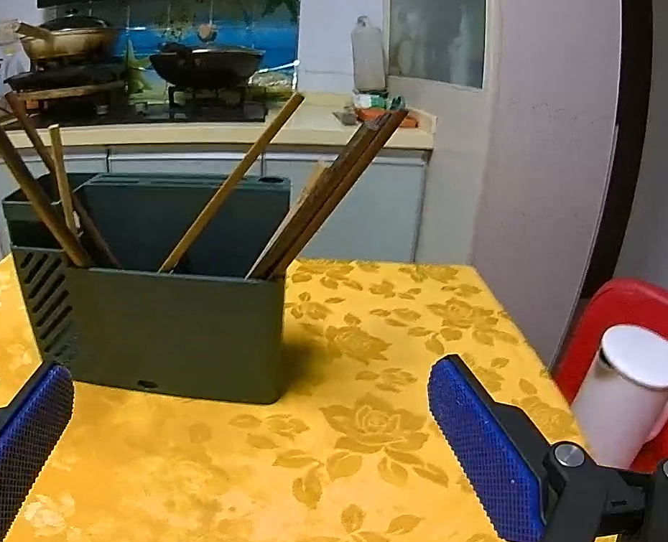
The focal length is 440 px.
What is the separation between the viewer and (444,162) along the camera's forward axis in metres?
0.92

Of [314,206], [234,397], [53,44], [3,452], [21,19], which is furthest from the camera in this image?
[21,19]

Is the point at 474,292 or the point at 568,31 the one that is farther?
the point at 568,31

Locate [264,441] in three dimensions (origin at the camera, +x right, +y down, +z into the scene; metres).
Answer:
(-0.046, 0.125, 0.304)

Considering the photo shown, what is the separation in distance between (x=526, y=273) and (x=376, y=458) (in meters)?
0.67

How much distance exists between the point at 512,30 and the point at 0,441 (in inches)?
32.23

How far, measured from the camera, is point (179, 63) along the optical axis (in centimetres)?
95.7

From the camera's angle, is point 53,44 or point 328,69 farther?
point 328,69

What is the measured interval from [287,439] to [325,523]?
77 millimetres

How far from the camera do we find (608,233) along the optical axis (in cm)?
181.9

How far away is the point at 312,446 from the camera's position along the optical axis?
30.4 centimetres

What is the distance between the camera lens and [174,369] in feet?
1.04

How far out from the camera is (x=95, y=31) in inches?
37.26

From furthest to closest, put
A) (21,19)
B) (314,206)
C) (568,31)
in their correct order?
(21,19) > (568,31) > (314,206)

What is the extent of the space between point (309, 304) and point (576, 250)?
66.4 cm

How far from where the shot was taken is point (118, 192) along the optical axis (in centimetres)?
29.1

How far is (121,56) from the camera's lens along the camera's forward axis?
4.131 ft

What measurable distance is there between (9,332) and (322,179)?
1.184ft

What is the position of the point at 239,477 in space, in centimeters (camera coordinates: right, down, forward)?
(-5.8, 14.0, 27.1)

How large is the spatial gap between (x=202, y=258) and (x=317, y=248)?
2.467 ft

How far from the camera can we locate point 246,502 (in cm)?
25.2

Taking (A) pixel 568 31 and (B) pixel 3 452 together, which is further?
(A) pixel 568 31

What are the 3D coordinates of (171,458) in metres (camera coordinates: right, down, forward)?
(-0.107, 0.133, 0.274)
